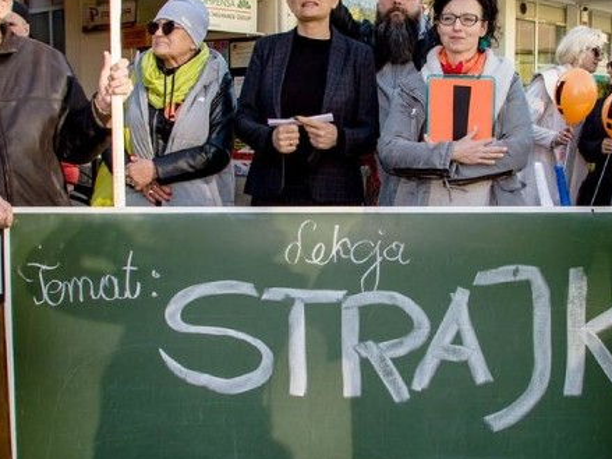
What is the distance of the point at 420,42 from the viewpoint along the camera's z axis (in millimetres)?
4036

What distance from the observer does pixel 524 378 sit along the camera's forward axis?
8.41 ft

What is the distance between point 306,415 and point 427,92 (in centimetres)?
134

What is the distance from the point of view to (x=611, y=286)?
8.36 ft

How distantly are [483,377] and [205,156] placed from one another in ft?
5.58

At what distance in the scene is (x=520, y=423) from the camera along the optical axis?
2.57 metres

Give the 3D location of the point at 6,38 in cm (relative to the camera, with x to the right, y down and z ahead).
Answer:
(-101, -65, 296)

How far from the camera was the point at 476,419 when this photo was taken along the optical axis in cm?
257

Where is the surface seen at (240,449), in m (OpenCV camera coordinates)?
(-0.19, 0.66, 2.60)

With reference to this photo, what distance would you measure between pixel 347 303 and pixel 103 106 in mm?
1123

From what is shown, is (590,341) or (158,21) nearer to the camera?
(590,341)

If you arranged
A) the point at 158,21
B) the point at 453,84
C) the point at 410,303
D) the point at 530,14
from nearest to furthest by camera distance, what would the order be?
the point at 410,303
the point at 453,84
the point at 158,21
the point at 530,14

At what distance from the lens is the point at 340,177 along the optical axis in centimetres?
365

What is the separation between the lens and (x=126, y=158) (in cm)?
411

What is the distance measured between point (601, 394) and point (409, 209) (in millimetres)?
815

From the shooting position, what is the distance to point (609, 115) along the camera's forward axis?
17.6 feet

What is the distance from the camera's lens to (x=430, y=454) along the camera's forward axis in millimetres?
2585

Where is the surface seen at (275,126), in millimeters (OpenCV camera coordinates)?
(-125, -429, 3540)

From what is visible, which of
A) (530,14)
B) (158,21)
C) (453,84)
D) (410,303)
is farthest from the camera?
(530,14)

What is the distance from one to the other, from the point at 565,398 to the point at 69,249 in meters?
1.55

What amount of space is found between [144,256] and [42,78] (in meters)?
0.82

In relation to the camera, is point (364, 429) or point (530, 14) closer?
point (364, 429)

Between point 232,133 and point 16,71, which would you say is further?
point 232,133
